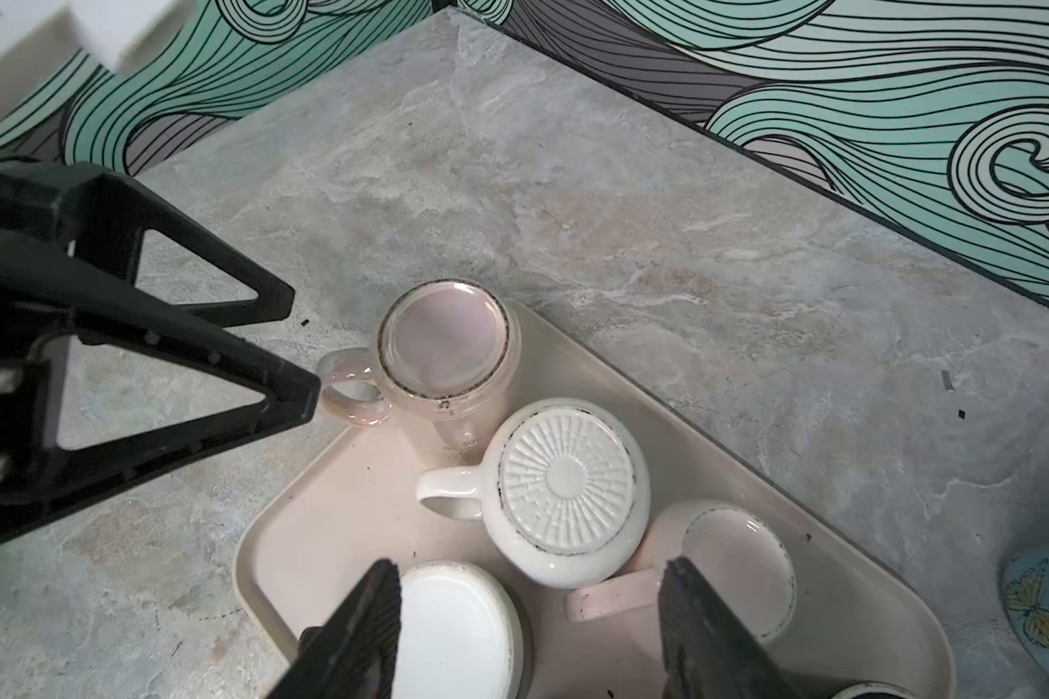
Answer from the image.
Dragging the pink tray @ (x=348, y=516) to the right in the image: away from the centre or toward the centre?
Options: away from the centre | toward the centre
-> toward the centre
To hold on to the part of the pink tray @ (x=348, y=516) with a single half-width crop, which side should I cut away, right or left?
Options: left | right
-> right
